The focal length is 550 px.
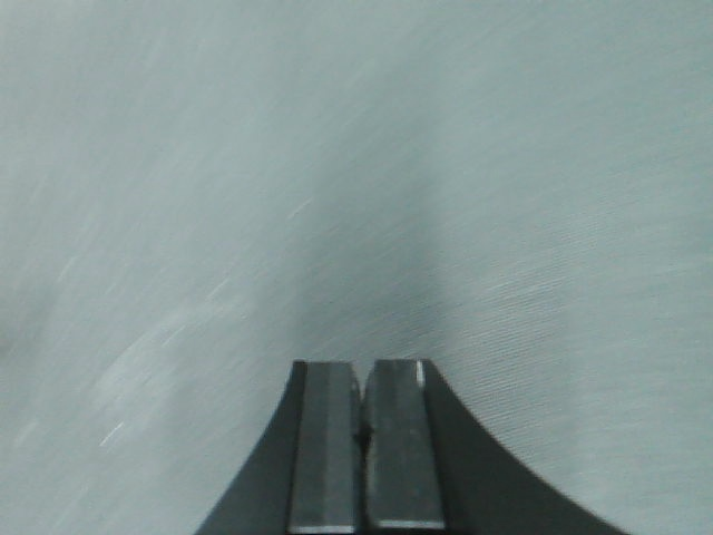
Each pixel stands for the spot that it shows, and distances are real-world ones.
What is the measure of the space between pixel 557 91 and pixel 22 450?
302 mm

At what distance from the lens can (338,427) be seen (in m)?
0.088

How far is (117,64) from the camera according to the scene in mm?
313

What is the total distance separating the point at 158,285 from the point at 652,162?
0.791 feet

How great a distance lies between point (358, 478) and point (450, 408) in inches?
0.82

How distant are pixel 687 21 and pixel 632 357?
6.92 inches

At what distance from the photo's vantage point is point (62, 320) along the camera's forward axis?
26.7 centimetres

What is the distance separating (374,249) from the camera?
0.262 m

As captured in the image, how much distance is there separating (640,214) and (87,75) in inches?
11.70

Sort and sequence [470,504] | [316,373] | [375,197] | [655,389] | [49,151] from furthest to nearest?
[49,151] > [375,197] > [655,389] > [316,373] > [470,504]

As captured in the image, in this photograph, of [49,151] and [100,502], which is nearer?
[100,502]

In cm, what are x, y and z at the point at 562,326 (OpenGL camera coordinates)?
(9.0, -3.4, -24.2)

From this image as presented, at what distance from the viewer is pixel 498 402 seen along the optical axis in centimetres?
23.6

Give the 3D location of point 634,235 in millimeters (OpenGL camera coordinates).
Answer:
(125, 6, -251)

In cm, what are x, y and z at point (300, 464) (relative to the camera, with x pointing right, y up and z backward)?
(-0.8, -3.1, -8.0)

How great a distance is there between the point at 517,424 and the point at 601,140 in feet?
0.456

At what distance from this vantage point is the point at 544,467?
228 millimetres

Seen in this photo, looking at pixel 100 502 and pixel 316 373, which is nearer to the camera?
pixel 316 373

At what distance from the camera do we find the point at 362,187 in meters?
0.272

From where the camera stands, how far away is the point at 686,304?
239 mm

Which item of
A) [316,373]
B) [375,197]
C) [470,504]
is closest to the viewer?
[470,504]

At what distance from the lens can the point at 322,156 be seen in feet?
0.921

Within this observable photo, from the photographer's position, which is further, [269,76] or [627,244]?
[269,76]
